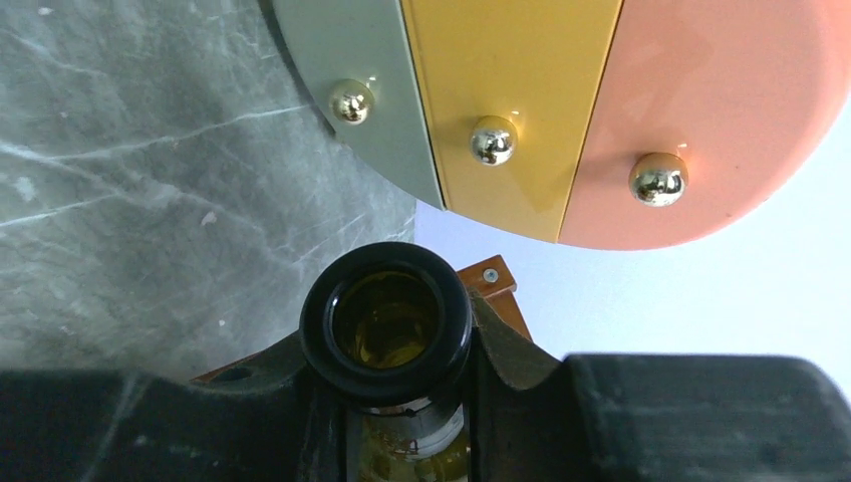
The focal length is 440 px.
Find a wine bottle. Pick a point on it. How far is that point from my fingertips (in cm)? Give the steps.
Where the fingertips would meet: at (416, 293), depth ~ 14.9 cm
Wine bottle: at (385, 315), depth ~ 10.9 cm
Ahead = object depth - fingertip depth = 10.9 - 14.9 = -4.0 cm
Right of the fingertips ~ -0.6 cm
Down from the fingertips ~ 0.1 cm
Distance = sqrt(ahead**2 + right**2 + down**2) = sqrt((-4.0)**2 + (-0.6)**2 + 0.1**2) = 4.0 cm
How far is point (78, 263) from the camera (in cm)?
18.4
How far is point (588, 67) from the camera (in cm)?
15.7
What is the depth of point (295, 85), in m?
0.267
